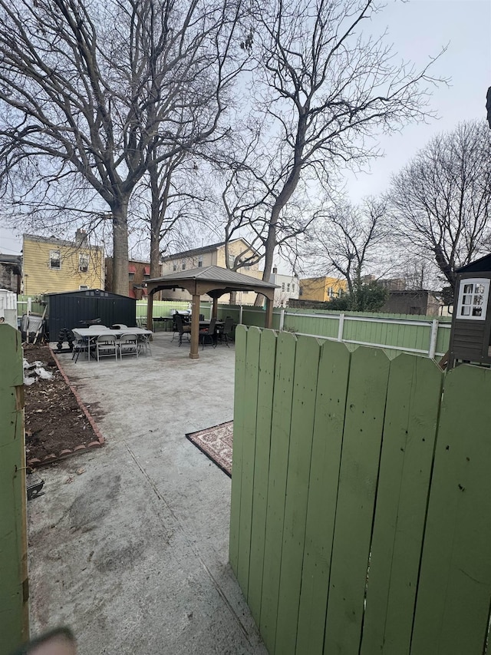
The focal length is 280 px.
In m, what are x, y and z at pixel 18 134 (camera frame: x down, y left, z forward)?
(-6.59, 7.79, 9.59)

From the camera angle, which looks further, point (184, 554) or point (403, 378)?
point (184, 554)

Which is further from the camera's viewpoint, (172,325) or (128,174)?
(172,325)

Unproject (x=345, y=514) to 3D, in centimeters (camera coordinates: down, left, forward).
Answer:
(70, -37, 104)

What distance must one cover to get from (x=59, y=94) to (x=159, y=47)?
3.93 m

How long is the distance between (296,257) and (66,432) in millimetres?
16732

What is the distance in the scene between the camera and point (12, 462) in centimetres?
100

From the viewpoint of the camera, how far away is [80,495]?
8.33ft

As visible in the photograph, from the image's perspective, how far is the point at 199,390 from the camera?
19.0ft

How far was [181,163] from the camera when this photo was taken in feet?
48.6

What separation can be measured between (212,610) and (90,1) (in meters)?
15.6

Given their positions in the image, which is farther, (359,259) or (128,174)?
(359,259)

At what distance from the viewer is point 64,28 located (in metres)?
9.42

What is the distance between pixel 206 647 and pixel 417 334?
31.1 feet

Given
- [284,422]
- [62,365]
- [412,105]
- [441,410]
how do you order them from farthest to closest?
1. [412,105]
2. [62,365]
3. [284,422]
4. [441,410]

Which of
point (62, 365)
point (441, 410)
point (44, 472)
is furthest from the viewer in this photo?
point (62, 365)

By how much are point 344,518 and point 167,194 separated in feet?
65.2

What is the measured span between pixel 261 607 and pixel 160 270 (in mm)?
20233

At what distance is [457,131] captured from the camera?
14.4m

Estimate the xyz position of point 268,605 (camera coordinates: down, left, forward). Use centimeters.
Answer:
(147, -12, 148)

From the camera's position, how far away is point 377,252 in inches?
812

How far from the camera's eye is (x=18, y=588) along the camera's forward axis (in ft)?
3.44

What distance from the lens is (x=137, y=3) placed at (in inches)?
398
